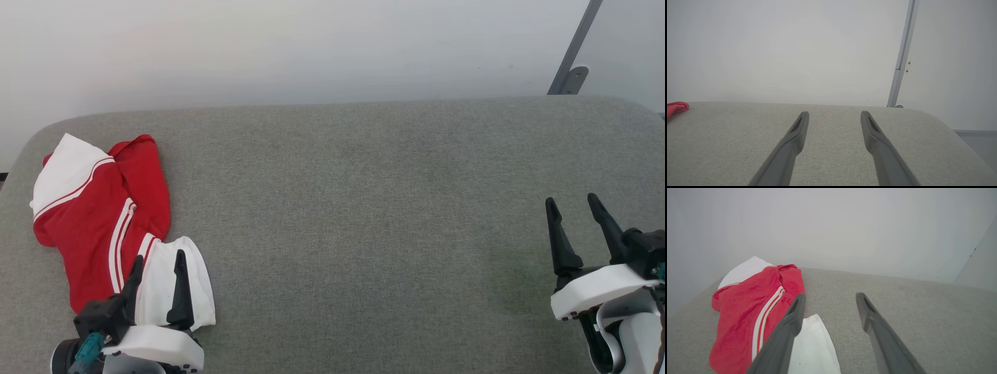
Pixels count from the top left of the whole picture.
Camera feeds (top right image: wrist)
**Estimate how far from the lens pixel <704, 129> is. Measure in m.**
0.332 m

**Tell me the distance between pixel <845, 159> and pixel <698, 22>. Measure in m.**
0.732 m

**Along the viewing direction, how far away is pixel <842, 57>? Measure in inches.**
21.1 in

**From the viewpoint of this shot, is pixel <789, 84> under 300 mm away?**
no

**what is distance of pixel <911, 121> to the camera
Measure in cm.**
38.4 cm

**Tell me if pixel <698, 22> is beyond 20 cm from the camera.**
yes

